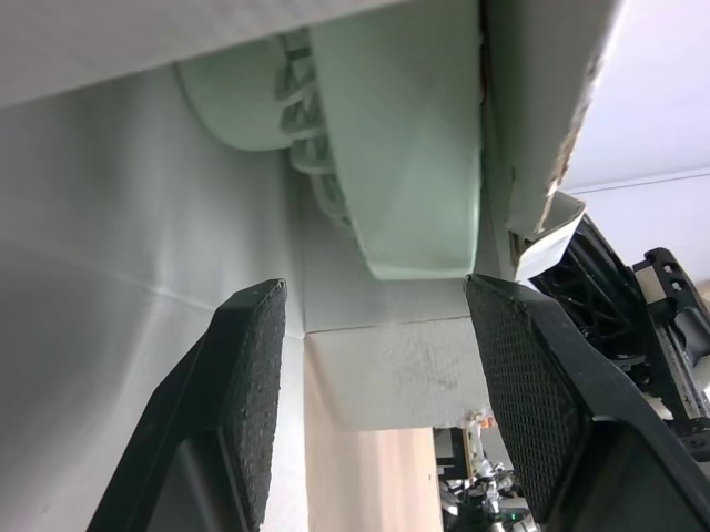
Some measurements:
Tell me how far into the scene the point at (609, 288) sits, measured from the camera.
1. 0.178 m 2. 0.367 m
1. 0.178 m
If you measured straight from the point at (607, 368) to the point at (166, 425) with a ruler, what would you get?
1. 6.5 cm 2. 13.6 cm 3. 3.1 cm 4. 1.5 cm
1. 6.5 cm
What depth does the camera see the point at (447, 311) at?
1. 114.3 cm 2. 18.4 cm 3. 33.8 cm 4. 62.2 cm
2. 18.4 cm
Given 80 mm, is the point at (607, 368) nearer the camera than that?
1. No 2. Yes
2. Yes
